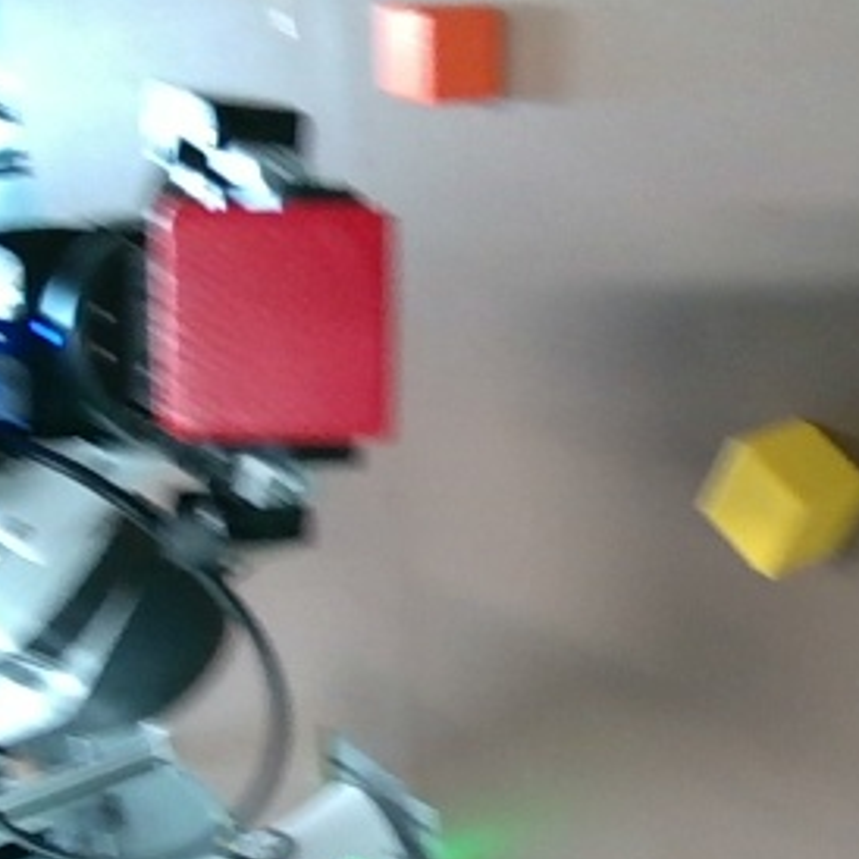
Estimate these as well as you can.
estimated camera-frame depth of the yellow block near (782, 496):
0.563 meters
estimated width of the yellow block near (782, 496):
0.074 meters
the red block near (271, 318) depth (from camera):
0.264 meters
